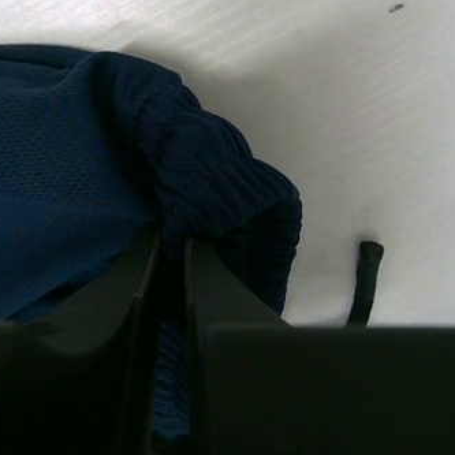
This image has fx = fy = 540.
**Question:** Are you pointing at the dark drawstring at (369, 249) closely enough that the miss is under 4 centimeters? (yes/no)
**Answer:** No.

